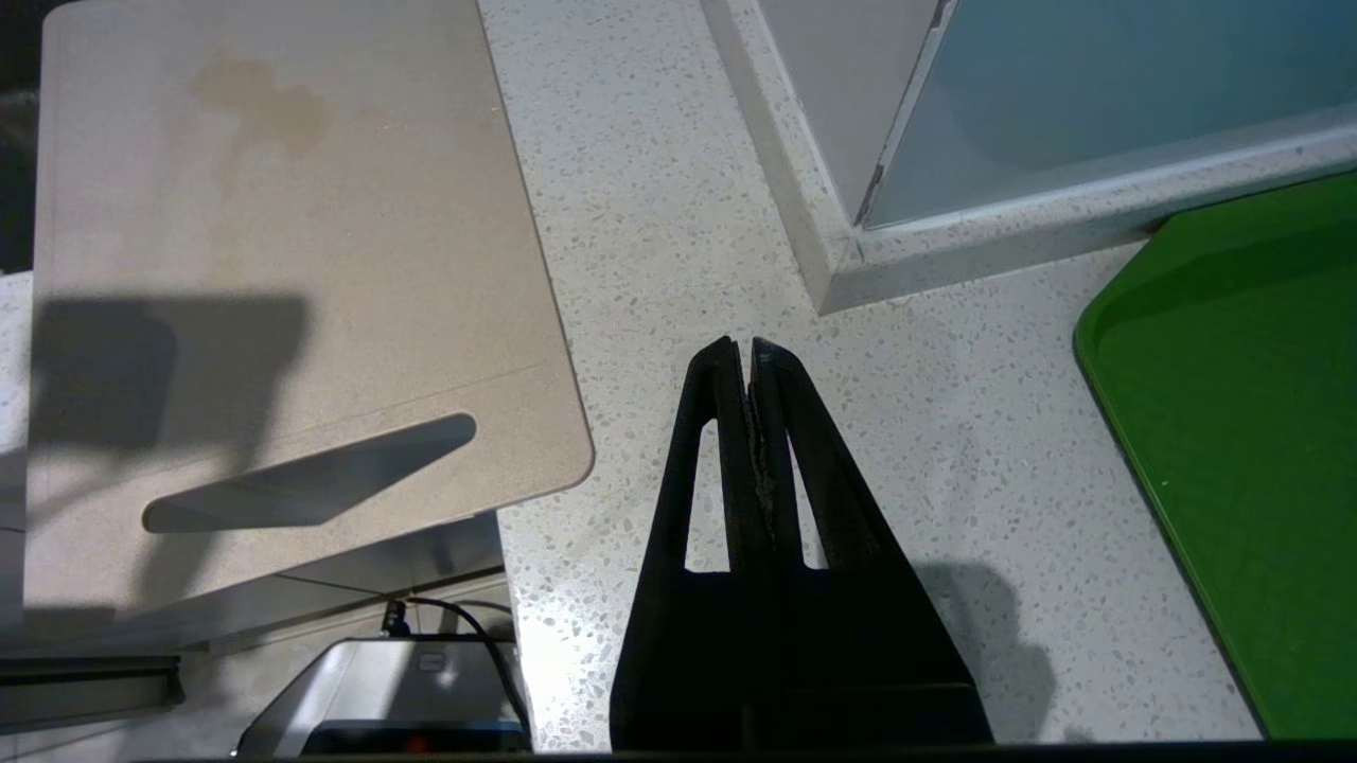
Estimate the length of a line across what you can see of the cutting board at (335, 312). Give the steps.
True span ≈ 27.0 cm
Edges: (33, 312), (557, 312)
Span in pixels = 557 - 33 = 524 px
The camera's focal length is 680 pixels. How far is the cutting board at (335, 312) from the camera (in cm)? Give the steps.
Distance from the camera = focal length · true span / span in pixels = 680 · 27.0 / 524 = 35.0 cm
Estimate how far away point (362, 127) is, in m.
0.381
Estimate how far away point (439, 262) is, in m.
0.352
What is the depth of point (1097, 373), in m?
0.314
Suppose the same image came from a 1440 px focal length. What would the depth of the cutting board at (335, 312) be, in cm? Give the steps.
Distance from the camera = focal length · true span / span in pixels = 1440 · 27.0 / 524 = 74.2 cm
